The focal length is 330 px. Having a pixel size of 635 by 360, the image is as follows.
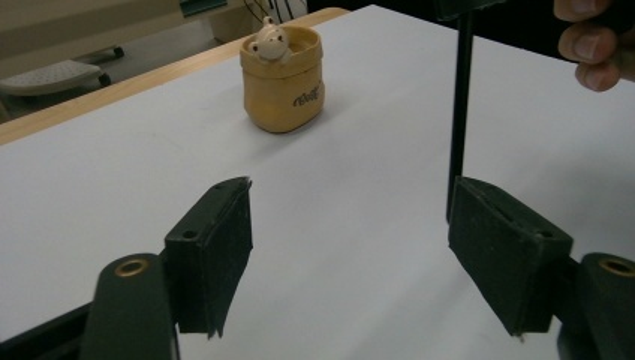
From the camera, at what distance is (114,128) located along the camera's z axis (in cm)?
35.2

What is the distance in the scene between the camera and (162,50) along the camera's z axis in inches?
76.73

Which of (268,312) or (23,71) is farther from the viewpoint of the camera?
(23,71)

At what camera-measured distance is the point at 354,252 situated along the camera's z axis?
0.752 feet

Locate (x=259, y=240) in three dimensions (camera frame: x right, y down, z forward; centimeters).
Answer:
(-4.3, 4.5, 24.1)

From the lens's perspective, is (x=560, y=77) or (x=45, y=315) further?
(x=560, y=77)

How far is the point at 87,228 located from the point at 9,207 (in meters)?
0.083

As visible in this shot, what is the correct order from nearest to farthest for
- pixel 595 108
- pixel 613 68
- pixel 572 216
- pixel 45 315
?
pixel 613 68 < pixel 45 315 < pixel 572 216 < pixel 595 108

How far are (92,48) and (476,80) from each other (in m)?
1.423

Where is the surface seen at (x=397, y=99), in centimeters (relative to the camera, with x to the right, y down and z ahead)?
(8.9, -8.9, 36.4)

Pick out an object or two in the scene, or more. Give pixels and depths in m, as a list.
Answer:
- wooden cup (285, 80): 0.292 m

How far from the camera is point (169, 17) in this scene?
136.4 centimetres

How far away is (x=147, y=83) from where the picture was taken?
455 millimetres

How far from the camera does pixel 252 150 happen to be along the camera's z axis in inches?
12.38

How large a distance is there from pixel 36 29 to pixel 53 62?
0.112 m

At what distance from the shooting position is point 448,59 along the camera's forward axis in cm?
42.5

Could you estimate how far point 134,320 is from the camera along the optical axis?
52mm

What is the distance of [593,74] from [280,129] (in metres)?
0.238
